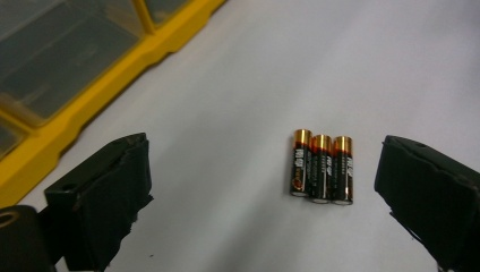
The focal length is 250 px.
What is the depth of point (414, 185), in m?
0.076
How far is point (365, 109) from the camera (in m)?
0.209
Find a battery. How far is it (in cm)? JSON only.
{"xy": [302, 135], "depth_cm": 18.7}
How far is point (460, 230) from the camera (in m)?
0.062
